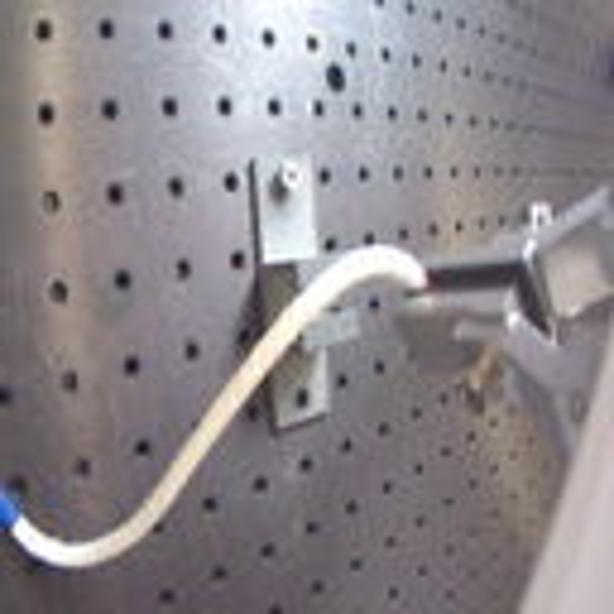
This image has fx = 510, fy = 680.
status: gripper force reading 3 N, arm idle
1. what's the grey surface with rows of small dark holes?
a metal perforated board
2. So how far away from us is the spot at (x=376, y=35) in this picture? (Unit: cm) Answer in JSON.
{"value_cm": 25.1}
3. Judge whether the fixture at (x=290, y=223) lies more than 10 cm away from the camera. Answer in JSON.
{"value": true}
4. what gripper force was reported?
3 N
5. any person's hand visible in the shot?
No, there's no hand in view.
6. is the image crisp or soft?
soft and a bit blurry
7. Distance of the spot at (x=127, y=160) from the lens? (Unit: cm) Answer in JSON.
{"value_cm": 17.7}
